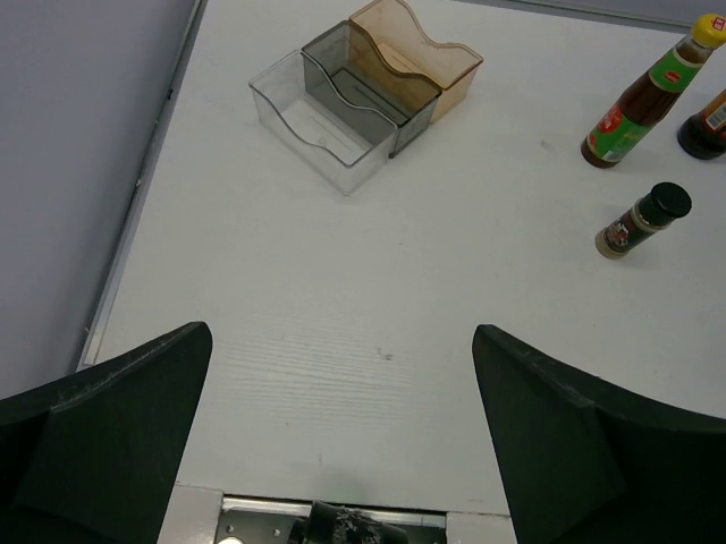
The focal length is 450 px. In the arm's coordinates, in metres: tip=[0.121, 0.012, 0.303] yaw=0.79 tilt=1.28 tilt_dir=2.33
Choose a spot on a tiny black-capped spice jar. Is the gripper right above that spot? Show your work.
Tiny black-capped spice jar: pixel (666, 203)
Spot straight below the gripper: (325, 415)
Offset right in the picture ~ 0.323 m
Offset up in the picture ~ 0.190 m
Picture right, in the arm's axes = (cos(yaw), sin(yaw)) = (cos(0.79), sin(0.79)) = (0.704, 0.710)
Picture up, in the arm's axes = (-sin(yaw), cos(yaw)) = (-0.710, 0.704)
Move = offset right * picture right + offset up * picture up = 0.323 * (0.704, 0.710) + 0.190 * (-0.710, 0.704) = (0.092, 0.363) m
Target = tip + move = (0.121, 0.012) + (0.092, 0.363) = (0.213, 0.375) m
Distance to move = sqrt(0.092**2 + 0.363**2) = 0.374 m
Lined up (within 0.02 m)? 0.374 >= 0.02, so no
